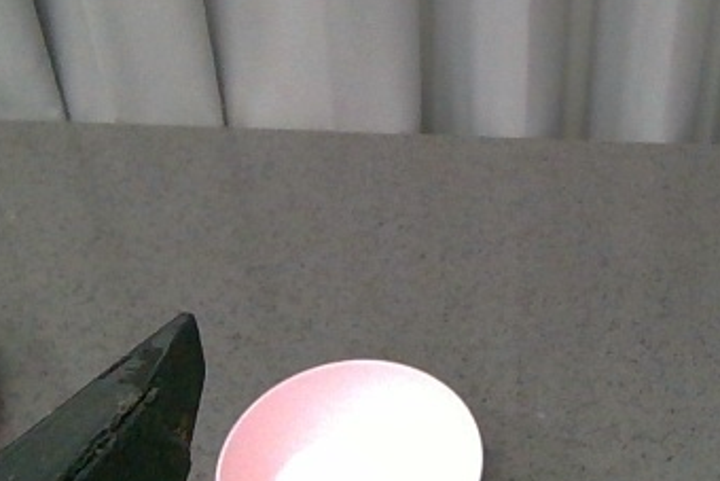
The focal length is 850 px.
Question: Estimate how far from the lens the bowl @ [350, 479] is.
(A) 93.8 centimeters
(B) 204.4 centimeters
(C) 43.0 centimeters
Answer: (C) 43.0 centimeters

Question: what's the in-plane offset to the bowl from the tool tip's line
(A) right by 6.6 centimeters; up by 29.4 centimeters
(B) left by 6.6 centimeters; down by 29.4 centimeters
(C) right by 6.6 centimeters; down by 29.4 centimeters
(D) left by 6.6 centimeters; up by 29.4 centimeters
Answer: (B) left by 6.6 centimeters; down by 29.4 centimeters

